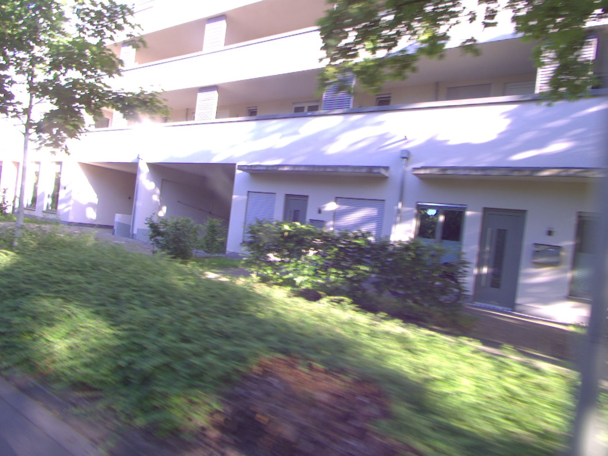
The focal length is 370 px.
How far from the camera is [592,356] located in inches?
232

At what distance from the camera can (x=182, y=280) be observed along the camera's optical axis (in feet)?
15.2

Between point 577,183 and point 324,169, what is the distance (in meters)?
6.59

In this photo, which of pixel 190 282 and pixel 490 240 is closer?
pixel 190 282

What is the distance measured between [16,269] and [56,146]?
3.64 m

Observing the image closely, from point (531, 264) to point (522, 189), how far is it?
70.8 inches

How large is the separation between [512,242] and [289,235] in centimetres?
576

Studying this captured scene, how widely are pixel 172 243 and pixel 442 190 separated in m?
7.67

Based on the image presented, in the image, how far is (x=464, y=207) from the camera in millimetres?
10093

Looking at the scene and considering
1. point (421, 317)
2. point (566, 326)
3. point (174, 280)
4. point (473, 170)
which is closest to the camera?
point (174, 280)

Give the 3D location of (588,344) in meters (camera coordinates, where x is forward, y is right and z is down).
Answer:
(6.46, 5.01, 1.97)

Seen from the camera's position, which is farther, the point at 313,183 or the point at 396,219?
the point at 313,183

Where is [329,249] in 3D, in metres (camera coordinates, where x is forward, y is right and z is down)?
(7.90, 0.54, 0.45)

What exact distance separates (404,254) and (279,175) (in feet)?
24.3

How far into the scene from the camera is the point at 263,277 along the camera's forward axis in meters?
9.95

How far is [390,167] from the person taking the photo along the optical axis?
11.3 m

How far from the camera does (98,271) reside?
15.5ft

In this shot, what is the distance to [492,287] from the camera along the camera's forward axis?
31.6 feet

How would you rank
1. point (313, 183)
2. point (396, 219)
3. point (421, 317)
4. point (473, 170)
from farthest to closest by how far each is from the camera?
point (313, 183) → point (396, 219) → point (473, 170) → point (421, 317)

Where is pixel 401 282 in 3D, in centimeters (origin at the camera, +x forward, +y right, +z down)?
(721, 189, 101)

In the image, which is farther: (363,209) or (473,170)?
(363,209)

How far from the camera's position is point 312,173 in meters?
12.4

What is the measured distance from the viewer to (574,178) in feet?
27.4
